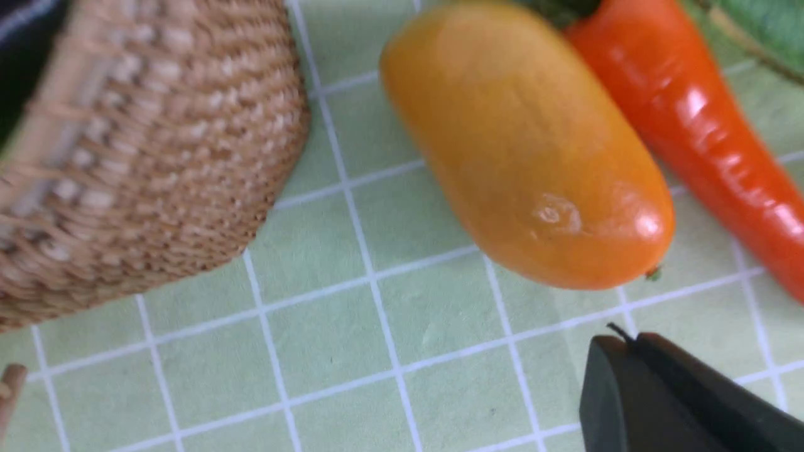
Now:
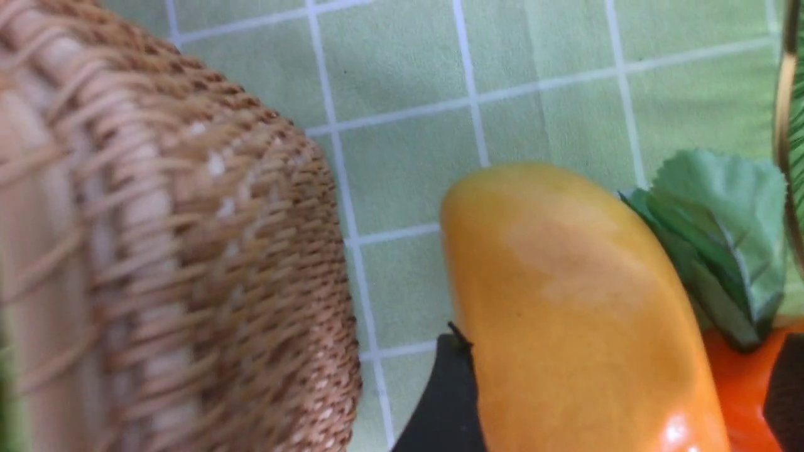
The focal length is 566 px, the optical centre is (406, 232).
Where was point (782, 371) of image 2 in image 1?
on the gripper
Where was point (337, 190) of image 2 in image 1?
out of view
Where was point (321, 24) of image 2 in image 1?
out of view
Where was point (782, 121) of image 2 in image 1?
out of view
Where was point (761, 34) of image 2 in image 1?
out of view
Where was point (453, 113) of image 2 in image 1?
out of view
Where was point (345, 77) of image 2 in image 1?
out of view
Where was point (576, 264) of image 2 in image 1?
out of view
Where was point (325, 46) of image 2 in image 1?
out of view
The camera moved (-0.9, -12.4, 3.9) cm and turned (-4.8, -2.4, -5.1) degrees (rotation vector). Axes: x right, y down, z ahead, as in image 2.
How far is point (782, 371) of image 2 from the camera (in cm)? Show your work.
Match in image 1: it moves with the camera, so can't triangulate
Estimated depth ≈ 11.1 cm
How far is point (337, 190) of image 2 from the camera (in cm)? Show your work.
Match in image 1: out of view, so can't triangulate
Estimated depth ≈ 19.5 cm
